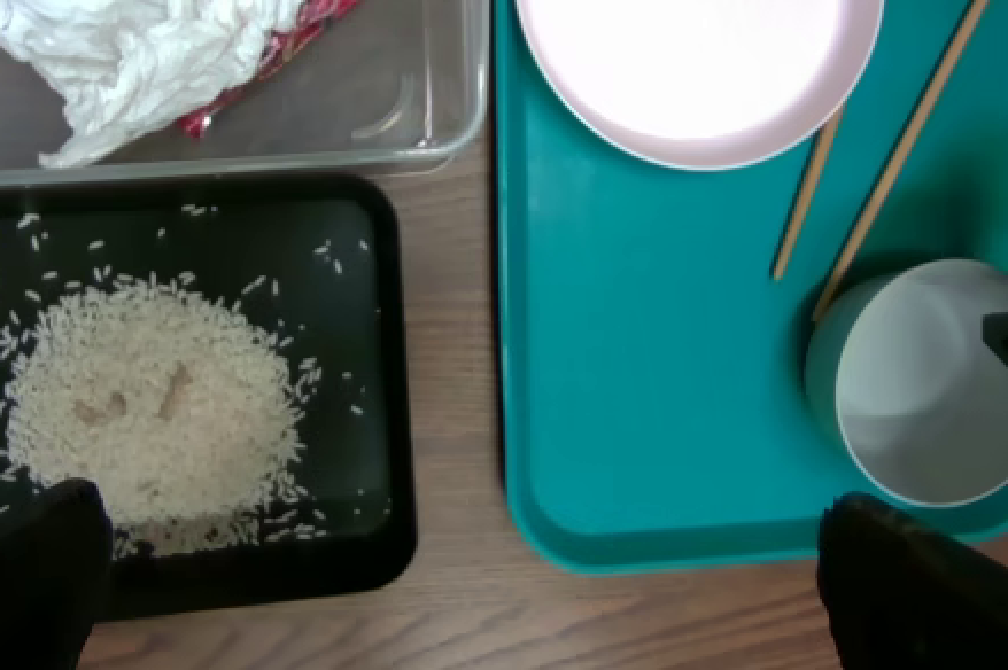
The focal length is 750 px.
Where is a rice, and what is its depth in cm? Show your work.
Position in the image: (182, 443)
Endpoints: (27, 353), (281, 486)
Apparent span = √((281 - 27)² + (486 - 353)²) = 287 px
Physical span ≈ 13.3 cm
Depth = focal length × physical span / apparent span = 750 × 13.3 / 287 = 34.8 cm
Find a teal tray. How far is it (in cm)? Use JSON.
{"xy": [678, 471], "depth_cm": 38.9}
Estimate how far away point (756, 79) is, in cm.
37.7
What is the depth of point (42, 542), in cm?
8.0
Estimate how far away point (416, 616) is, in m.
0.377
